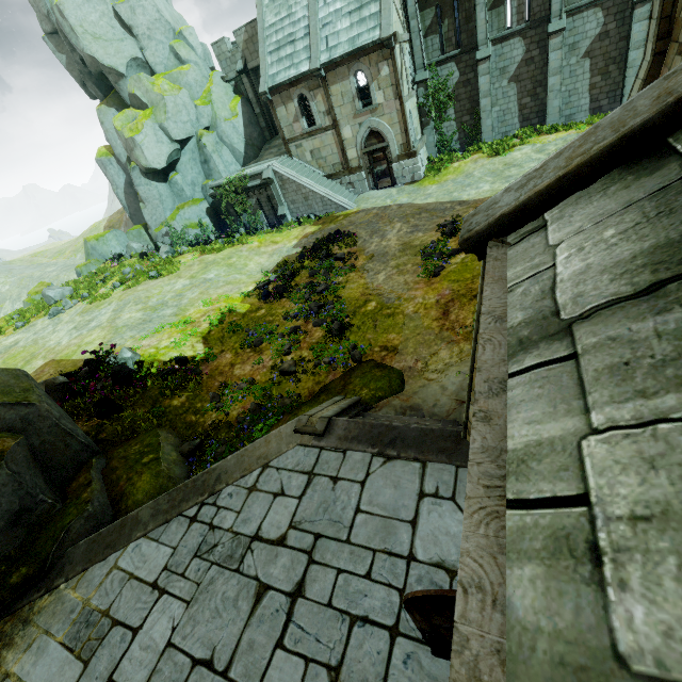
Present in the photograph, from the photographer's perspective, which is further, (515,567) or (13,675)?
(13,675)

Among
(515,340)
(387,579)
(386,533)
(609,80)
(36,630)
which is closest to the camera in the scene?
(515,340)

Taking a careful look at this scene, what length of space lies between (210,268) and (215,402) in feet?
37.3

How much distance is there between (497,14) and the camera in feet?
64.0

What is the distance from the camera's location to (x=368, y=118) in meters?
20.9

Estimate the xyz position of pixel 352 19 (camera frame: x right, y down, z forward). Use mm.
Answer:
(616, -17681, 18766)

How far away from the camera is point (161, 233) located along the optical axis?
26.5 meters

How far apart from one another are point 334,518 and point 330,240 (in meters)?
15.1

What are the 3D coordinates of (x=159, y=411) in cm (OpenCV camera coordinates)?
(-564, 220, 1059)

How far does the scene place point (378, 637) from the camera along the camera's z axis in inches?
167

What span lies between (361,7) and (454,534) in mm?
24877

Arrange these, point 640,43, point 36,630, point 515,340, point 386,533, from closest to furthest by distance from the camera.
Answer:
point 515,340 → point 386,533 → point 36,630 → point 640,43

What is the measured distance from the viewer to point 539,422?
1.51m

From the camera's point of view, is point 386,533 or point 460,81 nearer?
point 386,533

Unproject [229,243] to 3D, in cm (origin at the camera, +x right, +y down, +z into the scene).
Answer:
(-709, -621, 2170)

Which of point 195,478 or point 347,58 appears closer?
point 195,478

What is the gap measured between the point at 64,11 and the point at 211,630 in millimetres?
35678

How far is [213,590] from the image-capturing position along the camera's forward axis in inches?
209

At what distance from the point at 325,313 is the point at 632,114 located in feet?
34.8

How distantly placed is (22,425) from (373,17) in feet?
77.7

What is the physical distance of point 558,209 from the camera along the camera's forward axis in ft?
8.69

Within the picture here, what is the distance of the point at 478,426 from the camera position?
1.66 meters

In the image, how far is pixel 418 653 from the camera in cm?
400
